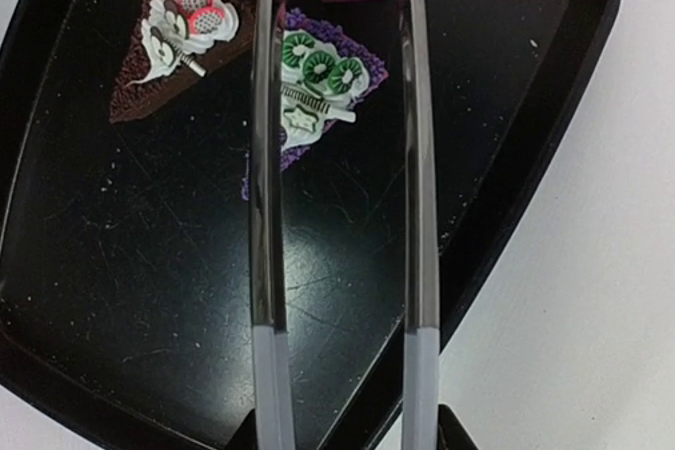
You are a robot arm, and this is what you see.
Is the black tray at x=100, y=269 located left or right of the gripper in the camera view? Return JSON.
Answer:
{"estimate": "left"}
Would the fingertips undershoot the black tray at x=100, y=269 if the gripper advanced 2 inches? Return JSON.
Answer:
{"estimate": true}
